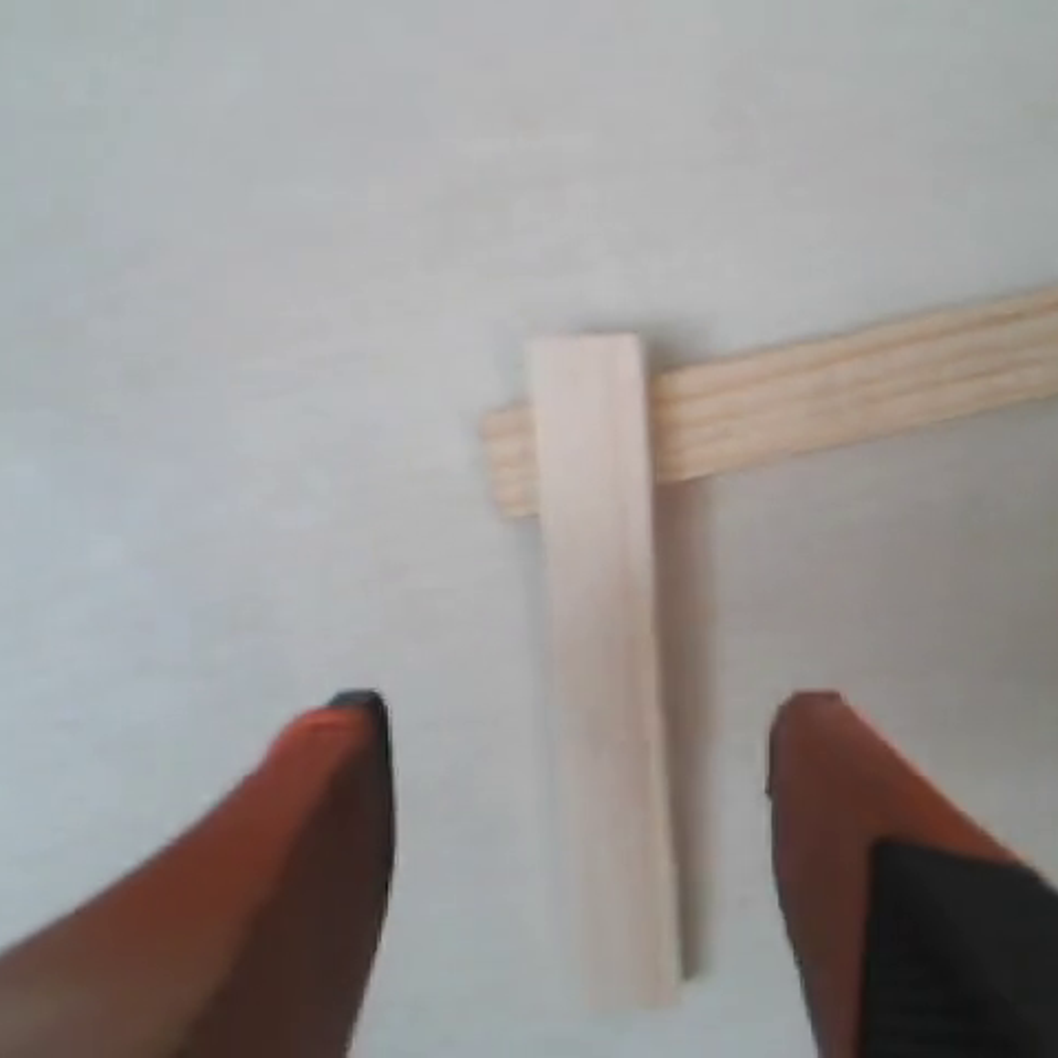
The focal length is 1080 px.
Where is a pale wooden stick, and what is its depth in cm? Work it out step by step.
Pixel: (587, 380)
Opposite edges: (586, 338), (627, 1005)
Size in the image = sqrt((627 - 586)**2 + (1005 - 338)**2) = 668 px
Actual size ~ 12.2 cm
Depth = focal length * actual size / size in the image = 1080 * 12.2 / 668 = 19.7 cm
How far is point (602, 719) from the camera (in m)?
0.20
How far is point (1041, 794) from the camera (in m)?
0.21
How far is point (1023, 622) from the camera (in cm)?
20.8
